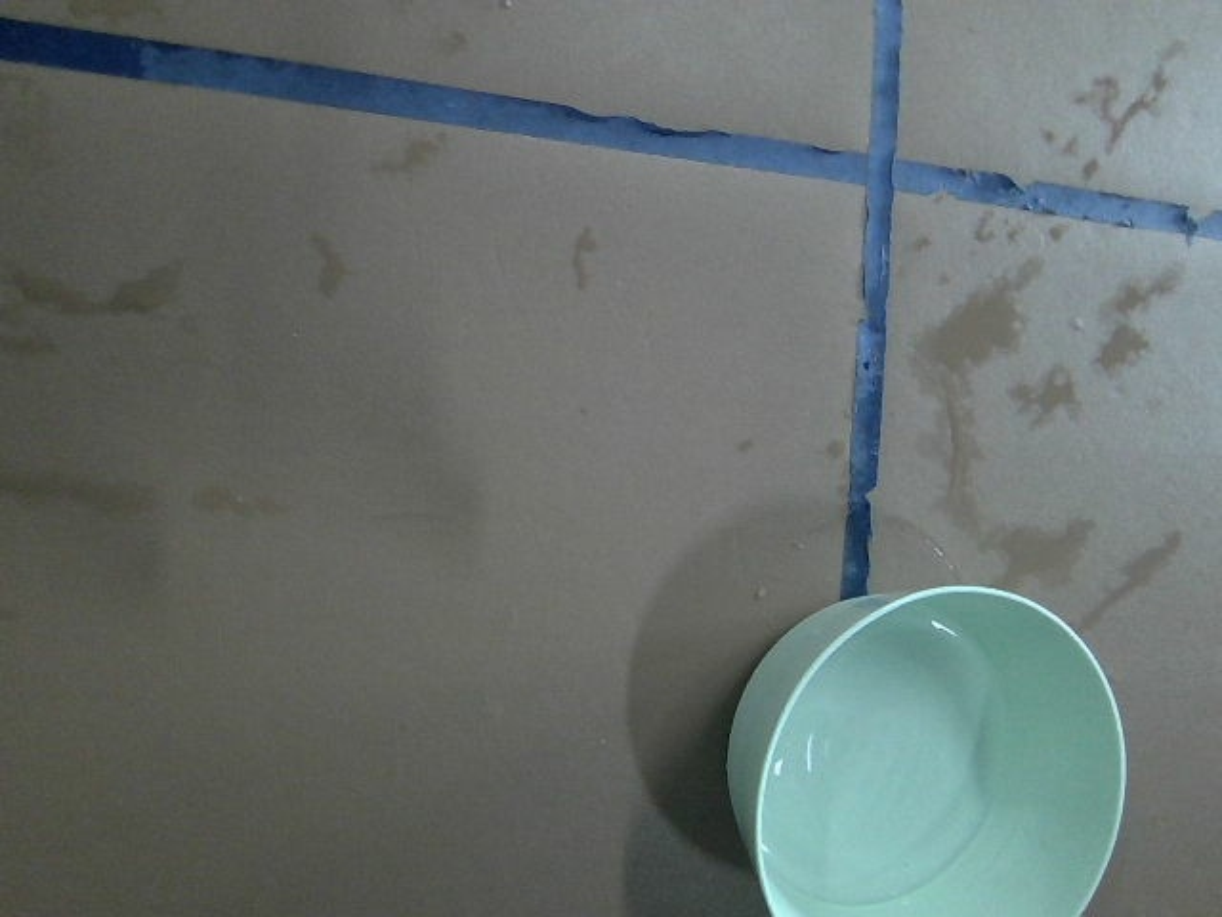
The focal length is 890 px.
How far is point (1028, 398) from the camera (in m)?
0.299
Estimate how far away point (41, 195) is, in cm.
21.6
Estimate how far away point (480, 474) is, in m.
0.249
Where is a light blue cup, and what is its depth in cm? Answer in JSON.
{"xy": [927, 763], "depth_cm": 28.7}
